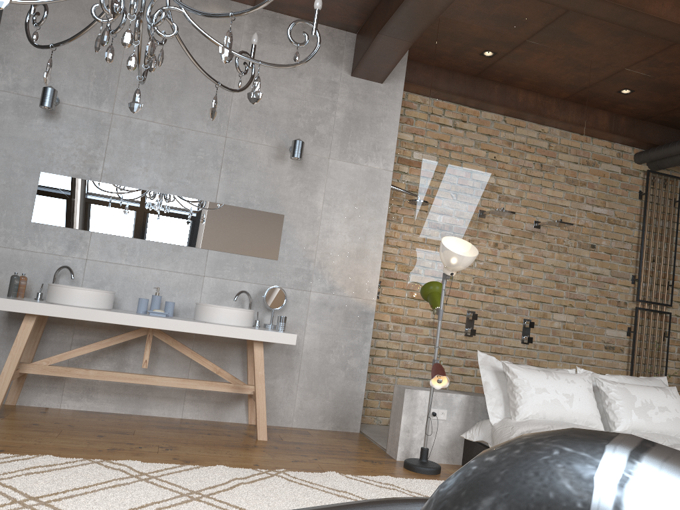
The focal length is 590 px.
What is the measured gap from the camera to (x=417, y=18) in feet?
13.6

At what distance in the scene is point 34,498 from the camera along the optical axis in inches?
98.0

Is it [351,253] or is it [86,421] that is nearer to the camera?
[86,421]

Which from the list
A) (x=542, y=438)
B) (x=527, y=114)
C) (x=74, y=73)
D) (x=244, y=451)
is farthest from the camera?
(x=527, y=114)

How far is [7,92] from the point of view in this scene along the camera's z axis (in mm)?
4320

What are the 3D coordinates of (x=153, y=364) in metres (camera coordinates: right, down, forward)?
(-1.42, 0.83, 4.48)

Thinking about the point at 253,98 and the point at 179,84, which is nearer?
the point at 253,98

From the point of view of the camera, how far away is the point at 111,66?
4526 millimetres

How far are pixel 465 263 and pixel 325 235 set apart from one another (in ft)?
4.63

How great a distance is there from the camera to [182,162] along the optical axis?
182 inches

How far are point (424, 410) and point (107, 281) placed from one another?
8.27 ft

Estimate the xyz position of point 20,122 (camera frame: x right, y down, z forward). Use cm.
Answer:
(-235, -97, 433)

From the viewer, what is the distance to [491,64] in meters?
4.71

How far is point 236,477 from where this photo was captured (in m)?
3.14

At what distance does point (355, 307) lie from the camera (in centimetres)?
494

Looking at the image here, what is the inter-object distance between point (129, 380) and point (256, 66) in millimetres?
2652

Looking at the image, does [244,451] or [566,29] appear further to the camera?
[566,29]

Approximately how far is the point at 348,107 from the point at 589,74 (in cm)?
204

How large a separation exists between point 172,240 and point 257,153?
0.98m

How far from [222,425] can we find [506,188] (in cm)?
288

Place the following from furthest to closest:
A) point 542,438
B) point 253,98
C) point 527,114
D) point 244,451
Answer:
point 527,114
point 244,451
point 253,98
point 542,438

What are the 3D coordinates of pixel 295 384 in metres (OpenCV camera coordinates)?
(-0.36, 1.05, 4.77)

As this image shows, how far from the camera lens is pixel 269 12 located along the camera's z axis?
4.90 m
